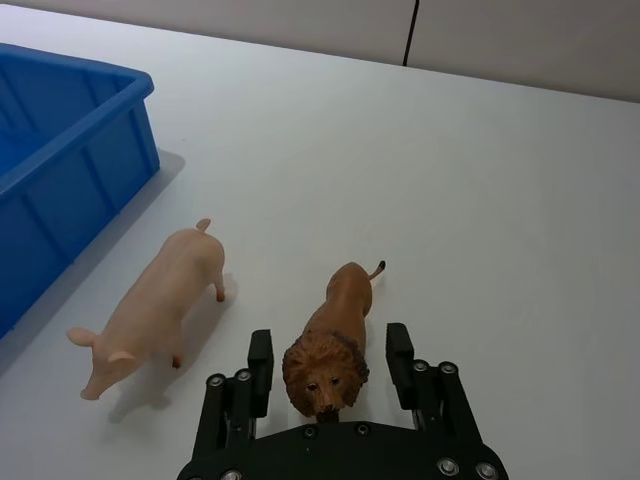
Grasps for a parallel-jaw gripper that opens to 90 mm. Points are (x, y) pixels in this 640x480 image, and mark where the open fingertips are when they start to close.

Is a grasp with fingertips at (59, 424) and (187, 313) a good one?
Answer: No

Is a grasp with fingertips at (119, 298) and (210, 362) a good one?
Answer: Yes

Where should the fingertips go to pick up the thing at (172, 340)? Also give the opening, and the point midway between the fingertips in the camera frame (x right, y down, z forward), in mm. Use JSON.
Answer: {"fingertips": [[75, 365], [228, 257]], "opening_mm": 90, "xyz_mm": [-81, 34, 203]}

